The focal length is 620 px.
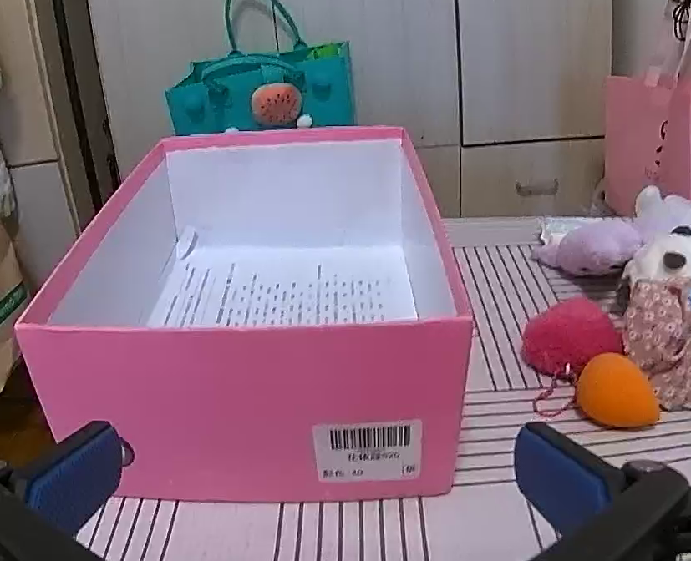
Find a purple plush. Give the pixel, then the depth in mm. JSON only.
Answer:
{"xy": [590, 248], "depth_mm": 442}

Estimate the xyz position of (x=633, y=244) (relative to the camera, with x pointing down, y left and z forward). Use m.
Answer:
(-0.027, -0.218, 0.435)

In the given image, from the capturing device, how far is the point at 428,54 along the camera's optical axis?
3.819 feet

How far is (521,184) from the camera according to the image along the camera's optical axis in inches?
52.18

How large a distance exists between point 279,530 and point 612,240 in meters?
0.312

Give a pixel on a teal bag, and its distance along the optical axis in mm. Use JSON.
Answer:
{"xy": [260, 88], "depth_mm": 957}

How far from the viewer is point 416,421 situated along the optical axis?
276 millimetres

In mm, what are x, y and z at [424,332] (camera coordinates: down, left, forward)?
(21, -33, 253)

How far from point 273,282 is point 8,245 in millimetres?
1011

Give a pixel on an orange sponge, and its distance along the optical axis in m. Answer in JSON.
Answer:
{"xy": [615, 388], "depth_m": 0.327}

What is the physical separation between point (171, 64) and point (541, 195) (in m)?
0.837

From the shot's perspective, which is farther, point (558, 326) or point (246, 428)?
point (558, 326)

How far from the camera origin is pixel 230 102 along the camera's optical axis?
3.198ft

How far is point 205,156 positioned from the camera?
1.665 feet

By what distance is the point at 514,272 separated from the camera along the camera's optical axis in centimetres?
50.9

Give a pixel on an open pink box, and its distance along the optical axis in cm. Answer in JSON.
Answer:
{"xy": [247, 384], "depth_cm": 26.6}

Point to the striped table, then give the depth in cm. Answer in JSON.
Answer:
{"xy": [306, 543], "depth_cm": 28.2}

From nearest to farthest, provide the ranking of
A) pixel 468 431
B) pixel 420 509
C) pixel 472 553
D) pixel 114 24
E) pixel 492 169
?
pixel 472 553 → pixel 420 509 → pixel 468 431 → pixel 114 24 → pixel 492 169

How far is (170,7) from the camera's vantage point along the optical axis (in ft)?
3.493

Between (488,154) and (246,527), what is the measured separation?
3.675 ft

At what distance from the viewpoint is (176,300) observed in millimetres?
479

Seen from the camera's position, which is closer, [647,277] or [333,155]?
[647,277]

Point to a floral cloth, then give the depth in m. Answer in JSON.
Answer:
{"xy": [665, 342], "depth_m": 0.343}
